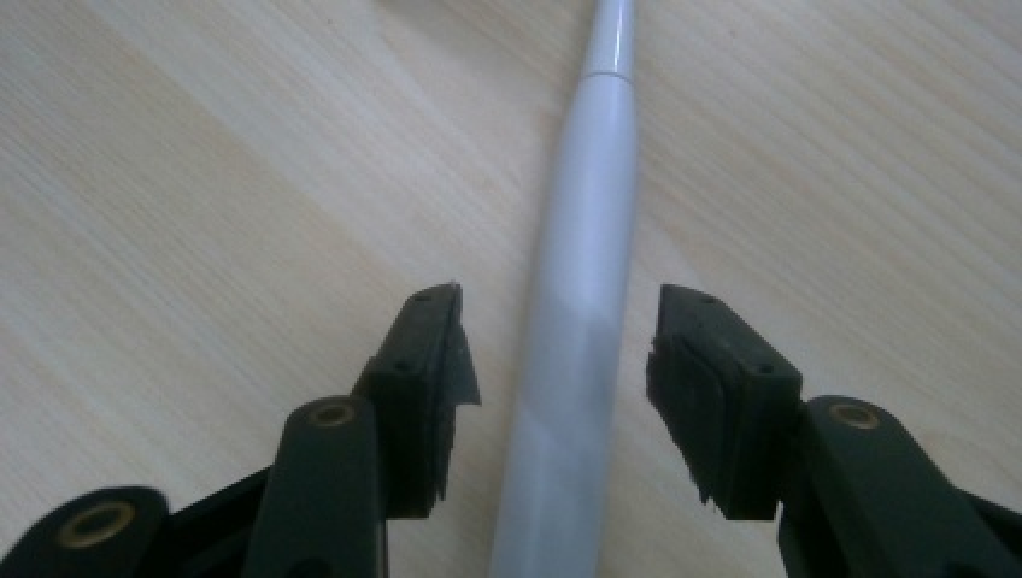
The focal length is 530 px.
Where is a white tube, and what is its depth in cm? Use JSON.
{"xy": [555, 470], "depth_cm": 12.9}
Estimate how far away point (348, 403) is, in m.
0.07
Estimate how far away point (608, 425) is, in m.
0.14
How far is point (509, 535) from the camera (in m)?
0.13
